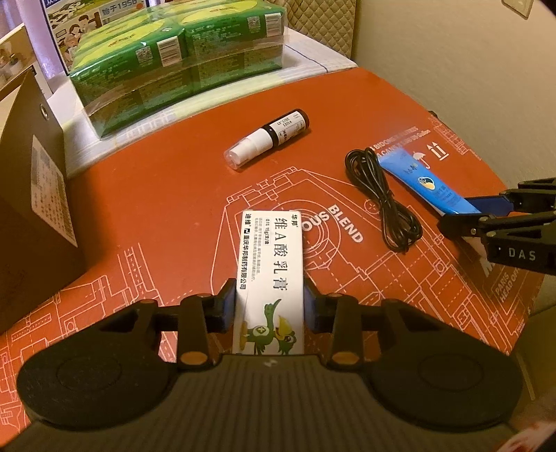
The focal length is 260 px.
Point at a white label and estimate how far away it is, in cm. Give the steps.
Position in the image: (269, 291)
Edge pixels: (236, 282), (302, 282)
Size in the image = 302 - 236 = 66 px
Physical size ≈ 3.7 cm
Depth = focal length · physical size / size in the image = 260 · 3.7 / 66 = 14.6 cm
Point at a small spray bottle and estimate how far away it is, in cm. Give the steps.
Position in the image: (290, 124)
Edge pixels: (260, 127), (272, 148)
Size in the image = √((272 - 260)² + (148 - 127)²) = 24 px
Physical size ≈ 2.1 cm
Depth = focal length · physical size / size in the image = 260 · 2.1 / 24 = 22.8 cm
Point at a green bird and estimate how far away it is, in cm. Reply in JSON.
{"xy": [261, 335], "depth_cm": 12.8}
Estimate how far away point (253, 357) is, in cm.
6.1
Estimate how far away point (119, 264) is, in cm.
18.0
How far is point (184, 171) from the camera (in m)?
0.228
